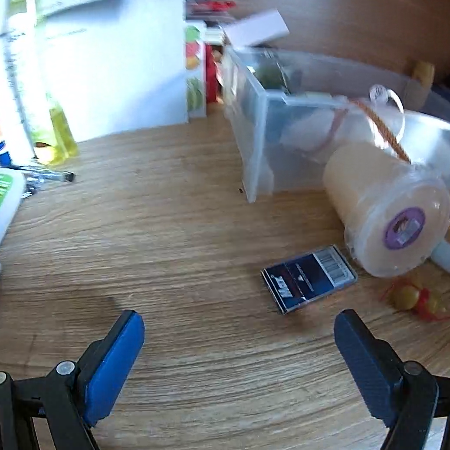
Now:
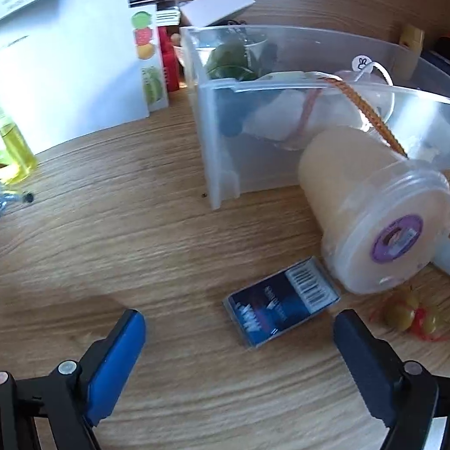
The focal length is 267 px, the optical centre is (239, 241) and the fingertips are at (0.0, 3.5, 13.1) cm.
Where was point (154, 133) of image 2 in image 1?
[193, 136]
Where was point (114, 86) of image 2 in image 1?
[159, 90]
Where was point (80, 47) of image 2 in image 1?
[135, 50]
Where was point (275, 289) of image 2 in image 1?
[303, 267]
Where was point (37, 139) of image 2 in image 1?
[81, 128]
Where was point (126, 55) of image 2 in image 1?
[174, 64]
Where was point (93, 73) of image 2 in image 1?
[142, 76]
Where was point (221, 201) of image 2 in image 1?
[256, 195]
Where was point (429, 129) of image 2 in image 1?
[433, 153]
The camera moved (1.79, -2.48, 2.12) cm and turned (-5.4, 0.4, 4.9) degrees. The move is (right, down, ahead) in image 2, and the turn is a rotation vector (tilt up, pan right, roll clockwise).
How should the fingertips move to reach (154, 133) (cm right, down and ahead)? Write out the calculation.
Same point in image 1: (193, 136)
Lens distortion: too large to triangulate
Depth ~ 20.8 cm
Right of the camera ~ -7.3 cm
Down from the camera ~ -9.3 cm
Offset = (right, down, depth) - fingertips = (-7.3, -9.3, 20.8) - (0.0, 3.5, 13.1) = (-7.3, -12.8, 7.7) cm
Between the fingers? no
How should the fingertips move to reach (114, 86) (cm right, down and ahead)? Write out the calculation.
Same point in image 1: (159, 90)
Lens distortion: too large to triangulate
Depth ~ 18.9 cm
Right of the camera ~ -11.1 cm
Down from the camera ~ -13.8 cm
Offset = (right, down, depth) - fingertips = (-11.1, -13.8, 18.9) - (0.0, 3.5, 13.1) = (-11.1, -17.3, 5.8) cm
Between the fingers? no
